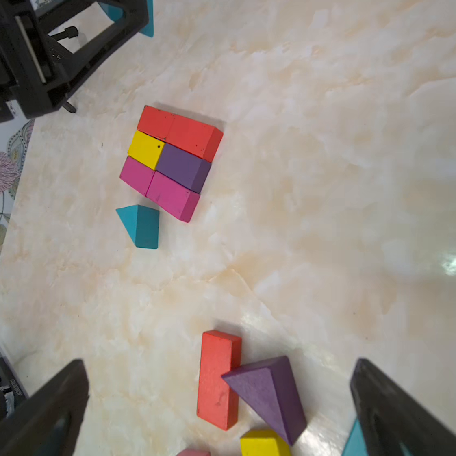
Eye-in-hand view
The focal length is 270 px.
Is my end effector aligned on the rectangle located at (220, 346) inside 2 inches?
No

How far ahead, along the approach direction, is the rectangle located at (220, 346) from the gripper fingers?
~8.8 centimeters

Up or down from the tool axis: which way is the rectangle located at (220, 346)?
Down

